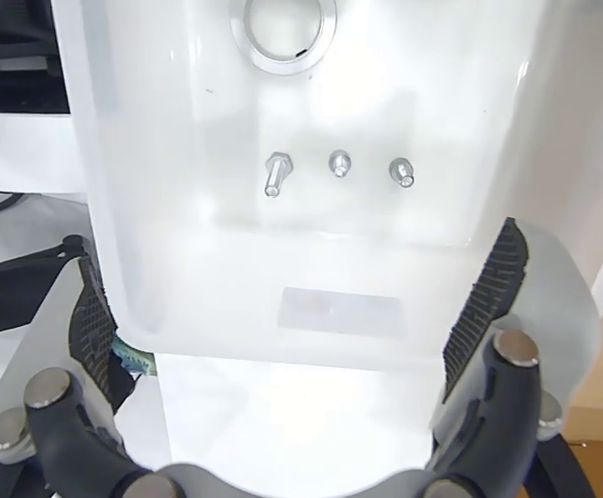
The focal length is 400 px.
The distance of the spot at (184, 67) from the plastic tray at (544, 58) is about 18.3 centimeters.
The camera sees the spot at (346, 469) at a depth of 37.5 centimeters.
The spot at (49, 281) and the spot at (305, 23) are 85.4 centimeters apart.
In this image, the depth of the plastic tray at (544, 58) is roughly 18.8 centimeters.
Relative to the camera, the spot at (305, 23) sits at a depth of 19.3 centimeters.
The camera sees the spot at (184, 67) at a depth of 20.8 centimeters.
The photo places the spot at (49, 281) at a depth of 84.0 centimeters.
